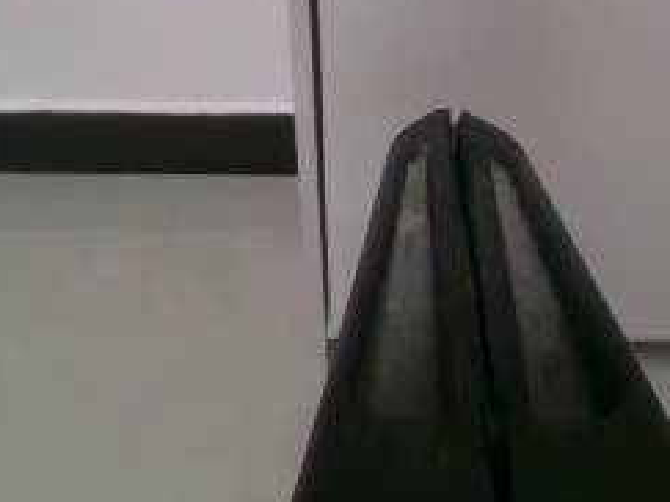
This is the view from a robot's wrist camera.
> I want to know how far the point at (594, 199) is from the camera.
38.8 centimetres
> I want to know how far the point at (332, 257) is from the camera.
41.0 centimetres
> I want to know how far the point at (255, 412) is from the camera.
60.0 centimetres
> I want to know how far the point at (641, 64) is from the camera.
32.8 centimetres
> I want to know how far the point at (183, 205) is from the camera.
69.2 centimetres
> I want to know how far the point at (1, 318) is from the camera.
64.4 centimetres
